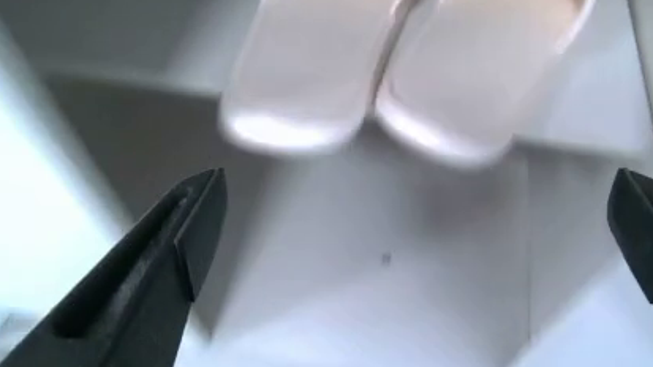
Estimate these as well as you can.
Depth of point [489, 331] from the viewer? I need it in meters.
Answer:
around 0.477 meters
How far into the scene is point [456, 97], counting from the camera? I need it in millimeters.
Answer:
around 267 millimeters
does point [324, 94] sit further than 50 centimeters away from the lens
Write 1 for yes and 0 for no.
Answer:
0
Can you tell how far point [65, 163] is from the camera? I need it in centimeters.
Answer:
around 26.3 centimeters
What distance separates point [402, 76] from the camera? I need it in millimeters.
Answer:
around 272 millimeters
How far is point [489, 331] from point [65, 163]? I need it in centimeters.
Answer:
around 38.4 centimeters
